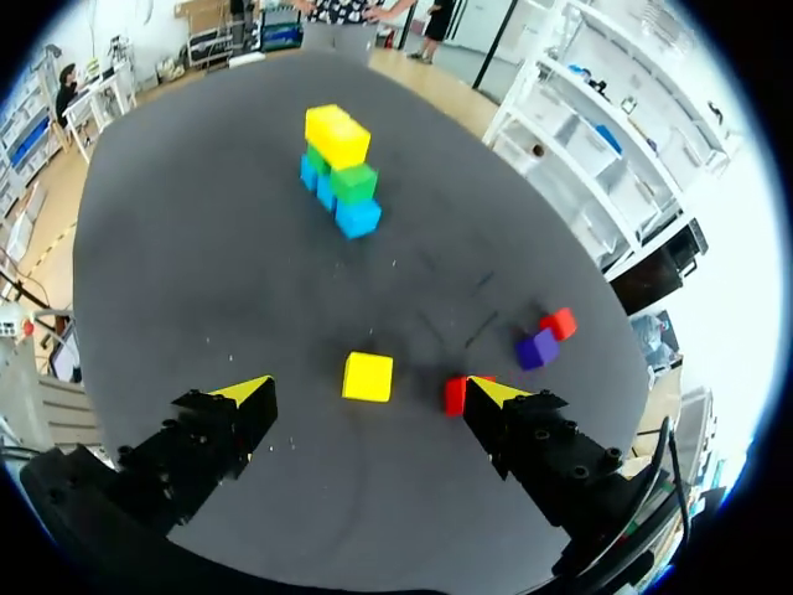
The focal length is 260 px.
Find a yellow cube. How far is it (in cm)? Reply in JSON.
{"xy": [368, 376], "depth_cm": 16.7}
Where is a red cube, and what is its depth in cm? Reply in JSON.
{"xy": [457, 394], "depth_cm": 18.1}
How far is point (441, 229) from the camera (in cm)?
27.7
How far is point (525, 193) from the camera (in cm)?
35.8
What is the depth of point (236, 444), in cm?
6.3
